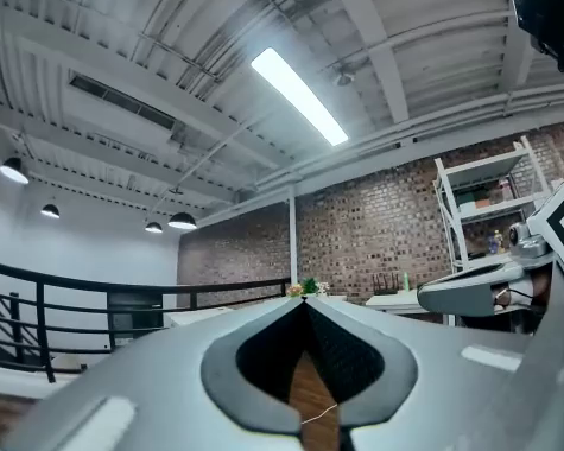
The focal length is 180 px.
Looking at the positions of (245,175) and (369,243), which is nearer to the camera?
(369,243)

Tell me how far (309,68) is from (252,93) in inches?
27.21

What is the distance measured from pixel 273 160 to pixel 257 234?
1.647 m

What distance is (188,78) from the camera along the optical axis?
1.480 meters

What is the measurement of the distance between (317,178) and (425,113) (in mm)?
1938

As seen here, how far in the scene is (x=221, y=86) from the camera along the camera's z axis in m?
1.614

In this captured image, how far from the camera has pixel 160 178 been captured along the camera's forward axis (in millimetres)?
3057

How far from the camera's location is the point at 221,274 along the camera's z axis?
4.424 metres

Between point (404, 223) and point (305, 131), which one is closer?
point (404, 223)

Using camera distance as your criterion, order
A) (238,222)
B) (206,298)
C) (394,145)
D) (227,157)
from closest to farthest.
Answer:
(394,145), (227,157), (238,222), (206,298)

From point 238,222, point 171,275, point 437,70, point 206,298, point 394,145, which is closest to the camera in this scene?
point 437,70

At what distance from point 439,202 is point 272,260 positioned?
9.101 feet

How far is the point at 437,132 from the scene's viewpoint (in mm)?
1689

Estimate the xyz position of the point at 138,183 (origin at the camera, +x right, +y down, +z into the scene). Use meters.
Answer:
(-3.520, -0.957, 3.764)

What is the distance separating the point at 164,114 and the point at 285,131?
160.6cm

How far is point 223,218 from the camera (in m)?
4.770

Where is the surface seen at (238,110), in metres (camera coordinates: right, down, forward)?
(-0.579, -1.417, 1.986)

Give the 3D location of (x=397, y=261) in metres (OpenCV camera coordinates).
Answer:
(1.397, 0.468, 1.924)

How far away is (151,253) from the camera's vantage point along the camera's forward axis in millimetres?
5267

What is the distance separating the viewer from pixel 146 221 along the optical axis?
203.52 inches

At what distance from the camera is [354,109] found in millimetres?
1886

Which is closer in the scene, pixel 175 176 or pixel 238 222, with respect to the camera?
pixel 175 176

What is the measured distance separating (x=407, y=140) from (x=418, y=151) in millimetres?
207
